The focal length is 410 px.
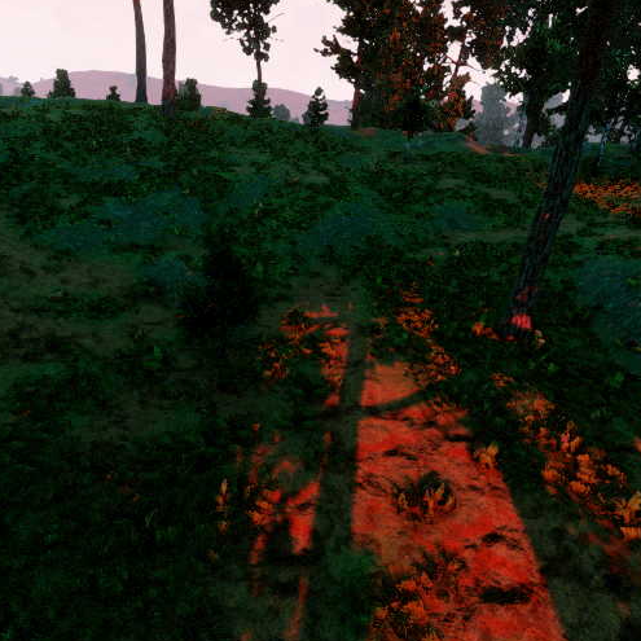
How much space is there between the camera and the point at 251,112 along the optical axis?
50.6 m

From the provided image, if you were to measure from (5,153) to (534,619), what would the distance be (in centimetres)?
2605

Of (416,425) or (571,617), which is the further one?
(416,425)

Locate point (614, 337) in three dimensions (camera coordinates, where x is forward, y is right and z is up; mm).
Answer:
(11211, 7934, -427)

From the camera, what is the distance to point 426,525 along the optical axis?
6.77 metres

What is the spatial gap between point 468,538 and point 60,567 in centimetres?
585

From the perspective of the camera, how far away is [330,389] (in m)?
9.53

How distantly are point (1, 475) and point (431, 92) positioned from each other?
203ft

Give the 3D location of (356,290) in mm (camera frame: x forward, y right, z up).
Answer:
(14317, 1260, 1065)

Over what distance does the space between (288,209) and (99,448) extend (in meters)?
13.1

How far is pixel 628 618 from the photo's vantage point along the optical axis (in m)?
5.77

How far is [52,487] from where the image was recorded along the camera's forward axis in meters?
6.60

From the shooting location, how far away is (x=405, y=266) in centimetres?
1551

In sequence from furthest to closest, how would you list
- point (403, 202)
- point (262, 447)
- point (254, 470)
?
point (403, 202)
point (262, 447)
point (254, 470)

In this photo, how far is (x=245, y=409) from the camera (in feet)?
28.4

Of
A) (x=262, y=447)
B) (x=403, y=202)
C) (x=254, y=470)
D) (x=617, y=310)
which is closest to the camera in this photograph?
(x=254, y=470)

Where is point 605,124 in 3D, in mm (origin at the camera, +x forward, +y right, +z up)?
(26496, 18508, 12754)

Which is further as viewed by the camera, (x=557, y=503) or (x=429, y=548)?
(x=557, y=503)

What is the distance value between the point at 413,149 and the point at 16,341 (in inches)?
1395

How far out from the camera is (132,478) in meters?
6.81

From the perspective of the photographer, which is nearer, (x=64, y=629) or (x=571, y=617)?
(x=64, y=629)

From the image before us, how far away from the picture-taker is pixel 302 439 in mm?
8061

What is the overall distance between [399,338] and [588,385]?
14.8 feet
